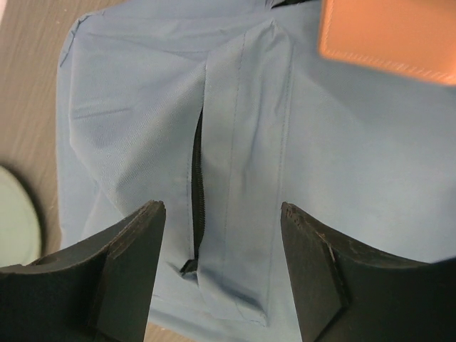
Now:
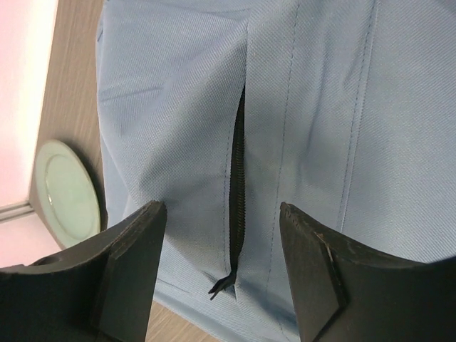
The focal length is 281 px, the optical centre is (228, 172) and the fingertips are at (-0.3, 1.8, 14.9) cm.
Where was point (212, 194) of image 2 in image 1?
[177, 195]
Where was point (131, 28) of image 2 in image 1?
[102, 59]
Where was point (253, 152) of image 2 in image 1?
[208, 161]
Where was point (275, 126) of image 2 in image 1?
[225, 140]
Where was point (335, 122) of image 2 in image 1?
[270, 138]
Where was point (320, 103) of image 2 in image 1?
[258, 124]
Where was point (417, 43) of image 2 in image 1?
[320, 85]
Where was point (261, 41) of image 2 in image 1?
[215, 77]
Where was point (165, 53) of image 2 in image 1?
[133, 82]
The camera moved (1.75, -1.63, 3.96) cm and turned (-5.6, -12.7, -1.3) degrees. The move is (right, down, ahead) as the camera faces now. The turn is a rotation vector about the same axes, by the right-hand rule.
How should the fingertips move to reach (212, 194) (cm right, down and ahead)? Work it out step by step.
In image 1: (177, 195)
Lens distortion: small
With the camera's turn undone = (177, 195) rotated by (5.6, 12.7, 1.3) degrees = (240, 167)
Parallax in x = 240 - 212 = 28 px
Pixels from centre = 240 - 228 = 12 px
Depth = (focal length * move right - pixels from centre * move ahead) / parallax = (281 * 1.75 - 12 * 3.96) / 28 = (491.75 - 47.52) / 28 = 444.23 / 28 = 15.9 cm
Right of the camera = (x - centre x) * depth / focal length = (212 - 228) * 15.9 / 281 = -0.9 cm
Down from the camera = (y - centre y) * depth / focal length = (194 - 172) * 15.9 / 281 = 1.2 cm
From the fingertips = (right, down, depth) - fingertips = (-0.9, 1.2, 15.9) - (-0.3, 1.8, 14.9) = (-0.6, -0.6, 1.0) cm
Between the fingers? maybe
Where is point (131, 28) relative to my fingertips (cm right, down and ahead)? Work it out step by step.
In image 1: (102, 59)
Lens distortion: small
With the camera's turn undone = (102, 59) rotated by (5.6, 12.7, 1.3) degrees = (170, 33)
Parallax in x = 170 - 131 = 39 px
Pixels from centre = 170 - 228 = -58 px
Depth = (focal length * move right - pixels from centre * move ahead) / parallax = (281 * 1.75 - (-58) * 3.96) / 39 = (491.75 - (-229.68)) / 39 = 721.43 / 39 = 18.5 cm
Right of the camera: about -6.5 cm
Down from the camera: about -9.6 cm
From the fingertips = (right, down, depth) - fingertips = (-6.5, -9.6, 18.5) - (-0.3, 1.8, 14.9) = (-6.2, -11.4, 3.6) cm
Between the fingers? no
